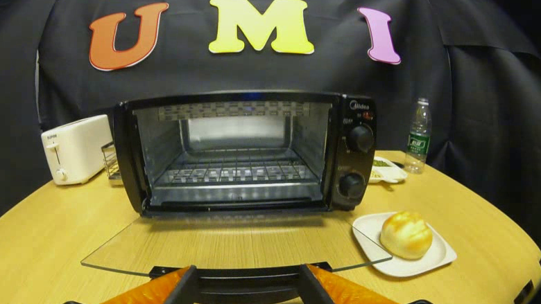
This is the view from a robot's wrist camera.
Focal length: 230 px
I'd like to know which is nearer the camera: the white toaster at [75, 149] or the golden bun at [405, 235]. The golden bun is nearer.
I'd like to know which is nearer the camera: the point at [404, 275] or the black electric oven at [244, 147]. The point at [404, 275] is nearer.
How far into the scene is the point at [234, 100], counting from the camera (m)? It's about 0.231 m away.
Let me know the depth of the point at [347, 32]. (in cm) The depth is 62.2 cm.
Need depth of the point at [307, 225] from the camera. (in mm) 272 mm, roughly.
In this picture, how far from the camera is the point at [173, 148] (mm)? 372 mm from the camera.
